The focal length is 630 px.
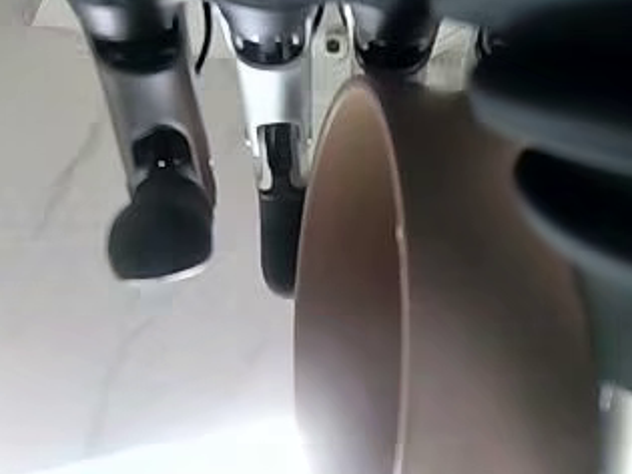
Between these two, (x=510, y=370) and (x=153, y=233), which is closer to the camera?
(x=510, y=370)

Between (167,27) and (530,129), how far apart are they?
0.076 m

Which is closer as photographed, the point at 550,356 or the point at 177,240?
the point at 550,356

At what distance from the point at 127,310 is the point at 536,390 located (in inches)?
90.25

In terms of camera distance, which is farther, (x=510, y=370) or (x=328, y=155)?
(x=328, y=155)

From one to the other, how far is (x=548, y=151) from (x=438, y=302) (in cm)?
3.0

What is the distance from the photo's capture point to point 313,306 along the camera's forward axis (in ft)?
0.538

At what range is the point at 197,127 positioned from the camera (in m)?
0.141

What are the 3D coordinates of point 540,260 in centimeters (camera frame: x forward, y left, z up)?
(8.7, -3.2, -0.3)

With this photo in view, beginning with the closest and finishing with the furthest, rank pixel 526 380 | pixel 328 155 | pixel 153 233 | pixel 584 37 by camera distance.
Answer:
pixel 584 37
pixel 526 380
pixel 153 233
pixel 328 155

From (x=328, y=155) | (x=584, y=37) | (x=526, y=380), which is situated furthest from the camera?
(x=328, y=155)

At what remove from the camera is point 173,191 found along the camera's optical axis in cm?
12.7

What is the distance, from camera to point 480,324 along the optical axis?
0.278ft

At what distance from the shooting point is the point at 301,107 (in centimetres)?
15.5

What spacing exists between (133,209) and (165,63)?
0.028 m

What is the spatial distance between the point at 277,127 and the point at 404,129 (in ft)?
0.204

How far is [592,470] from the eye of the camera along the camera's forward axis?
83 millimetres

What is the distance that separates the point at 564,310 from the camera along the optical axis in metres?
0.085

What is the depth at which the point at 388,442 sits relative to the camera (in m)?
0.145

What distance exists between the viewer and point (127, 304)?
225.7 cm

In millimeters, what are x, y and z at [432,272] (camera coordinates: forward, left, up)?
(87, -16, -5)

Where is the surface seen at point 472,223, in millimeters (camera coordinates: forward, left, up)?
(88, -22, 2)

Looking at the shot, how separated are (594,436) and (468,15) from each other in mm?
58
